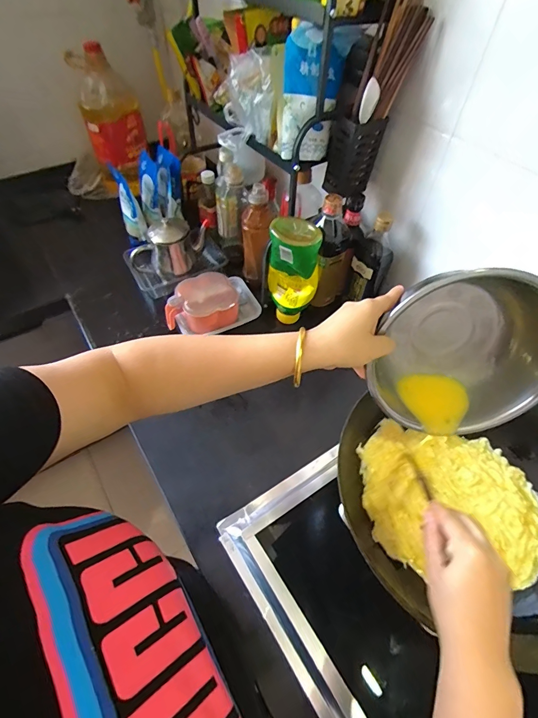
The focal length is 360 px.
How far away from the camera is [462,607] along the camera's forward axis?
28.2 centimetres

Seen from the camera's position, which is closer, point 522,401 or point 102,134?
point 522,401

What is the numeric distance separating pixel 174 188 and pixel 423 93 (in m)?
0.628

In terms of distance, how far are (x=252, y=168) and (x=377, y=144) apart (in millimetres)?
347

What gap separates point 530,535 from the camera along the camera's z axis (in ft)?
1.536

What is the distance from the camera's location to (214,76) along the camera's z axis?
70.7 cm

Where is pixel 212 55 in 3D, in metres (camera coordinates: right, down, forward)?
(-0.107, -0.573, 0.680)

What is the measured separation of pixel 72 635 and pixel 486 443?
55.9cm

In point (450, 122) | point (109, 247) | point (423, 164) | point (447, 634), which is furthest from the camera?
point (109, 247)

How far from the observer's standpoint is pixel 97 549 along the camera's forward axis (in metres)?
0.228

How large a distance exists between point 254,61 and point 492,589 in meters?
0.744

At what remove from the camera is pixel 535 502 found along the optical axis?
49.4 centimetres

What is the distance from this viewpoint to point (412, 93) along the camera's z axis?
551mm

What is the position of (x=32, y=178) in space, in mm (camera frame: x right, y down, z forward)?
(-657, -500, 999)

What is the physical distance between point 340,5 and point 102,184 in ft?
2.676

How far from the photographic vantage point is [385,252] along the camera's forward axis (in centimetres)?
66.2

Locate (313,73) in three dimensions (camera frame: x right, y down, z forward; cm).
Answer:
(6.9, -44.2, 55.7)

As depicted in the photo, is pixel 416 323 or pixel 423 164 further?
pixel 423 164

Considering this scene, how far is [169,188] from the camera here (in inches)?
36.05

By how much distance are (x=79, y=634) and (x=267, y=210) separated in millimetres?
719

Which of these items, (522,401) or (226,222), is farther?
(226,222)

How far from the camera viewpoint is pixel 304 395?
2.224ft

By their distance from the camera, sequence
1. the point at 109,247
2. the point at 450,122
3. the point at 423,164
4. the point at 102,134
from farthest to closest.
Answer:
the point at 109,247 > the point at 102,134 > the point at 423,164 > the point at 450,122
